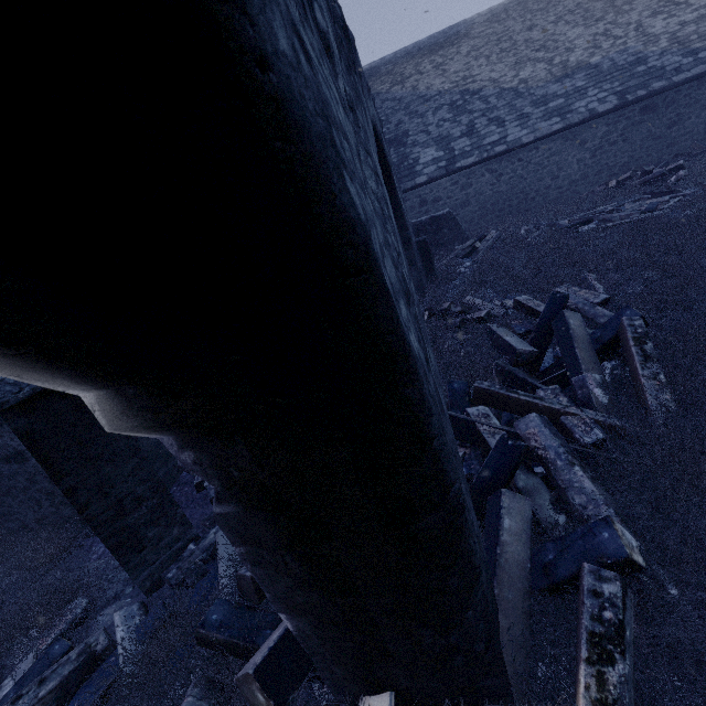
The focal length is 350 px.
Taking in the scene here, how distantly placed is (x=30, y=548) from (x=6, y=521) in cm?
72

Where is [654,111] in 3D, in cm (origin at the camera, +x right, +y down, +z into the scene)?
(1082, -865, 1266)

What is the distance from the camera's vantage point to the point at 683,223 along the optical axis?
6422mm

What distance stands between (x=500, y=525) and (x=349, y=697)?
45.4 inches

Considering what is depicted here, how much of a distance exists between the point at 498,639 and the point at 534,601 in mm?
416

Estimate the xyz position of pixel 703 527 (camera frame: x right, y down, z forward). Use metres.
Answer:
(1.91, 0.95, 1.92)

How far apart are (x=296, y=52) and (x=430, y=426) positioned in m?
1.03

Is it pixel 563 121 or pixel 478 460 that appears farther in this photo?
pixel 563 121

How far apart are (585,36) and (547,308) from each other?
17097mm

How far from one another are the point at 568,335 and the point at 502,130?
13.4 m

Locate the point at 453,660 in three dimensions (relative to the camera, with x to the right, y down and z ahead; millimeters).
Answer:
(422, 1283, 1475)

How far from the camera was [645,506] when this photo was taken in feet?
7.25

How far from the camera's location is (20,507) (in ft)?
14.7

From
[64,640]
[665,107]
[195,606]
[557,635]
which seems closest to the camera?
[557,635]

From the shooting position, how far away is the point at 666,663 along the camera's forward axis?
158 cm

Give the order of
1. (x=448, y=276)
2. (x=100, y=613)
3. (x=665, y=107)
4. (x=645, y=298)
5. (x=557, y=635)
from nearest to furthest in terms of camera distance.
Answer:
(x=557, y=635) < (x=100, y=613) < (x=645, y=298) < (x=448, y=276) < (x=665, y=107)

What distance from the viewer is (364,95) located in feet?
14.3

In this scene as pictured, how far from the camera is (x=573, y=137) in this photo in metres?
13.1

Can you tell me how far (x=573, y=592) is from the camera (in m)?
1.81

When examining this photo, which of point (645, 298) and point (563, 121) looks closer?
point (645, 298)

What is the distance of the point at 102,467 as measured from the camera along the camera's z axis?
3006 millimetres

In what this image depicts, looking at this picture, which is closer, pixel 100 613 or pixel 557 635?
pixel 557 635

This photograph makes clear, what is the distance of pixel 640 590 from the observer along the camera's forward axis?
1876 millimetres
